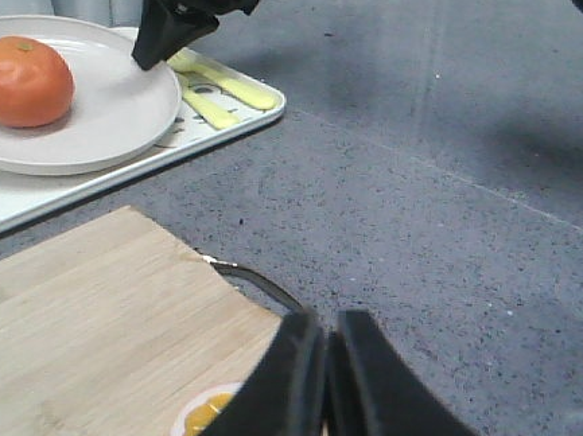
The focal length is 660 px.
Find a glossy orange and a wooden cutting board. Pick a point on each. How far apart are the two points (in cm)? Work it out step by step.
Glossy orange: at (18, 77), depth ≈ 48.5 cm
Wooden cutting board: at (47, 369), depth ≈ 31.8 cm
Offset across the image ≈ 19.4 cm
Depth offset = 48.5 - 31.8 = 16.7 cm
Distance = √(offset across the image² + depth offset²) = √(19.4² + 16.7²) = 25.6 cm
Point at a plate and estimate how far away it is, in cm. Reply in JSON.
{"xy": [125, 106], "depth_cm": 56.3}
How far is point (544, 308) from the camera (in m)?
0.387
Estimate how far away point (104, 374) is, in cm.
31.6
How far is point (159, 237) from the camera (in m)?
0.406
